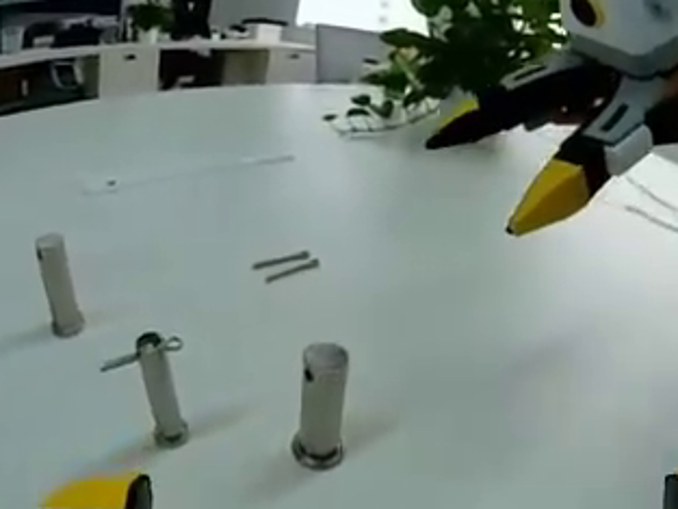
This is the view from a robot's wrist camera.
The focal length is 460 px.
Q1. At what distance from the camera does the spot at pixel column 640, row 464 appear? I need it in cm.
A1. 21.3 cm

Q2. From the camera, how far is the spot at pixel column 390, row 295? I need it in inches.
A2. 14.0 in

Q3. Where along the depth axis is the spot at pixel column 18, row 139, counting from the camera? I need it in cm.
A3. 63.0 cm

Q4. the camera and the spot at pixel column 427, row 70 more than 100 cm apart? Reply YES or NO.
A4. NO

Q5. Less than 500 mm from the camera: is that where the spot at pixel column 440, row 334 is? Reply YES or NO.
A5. YES

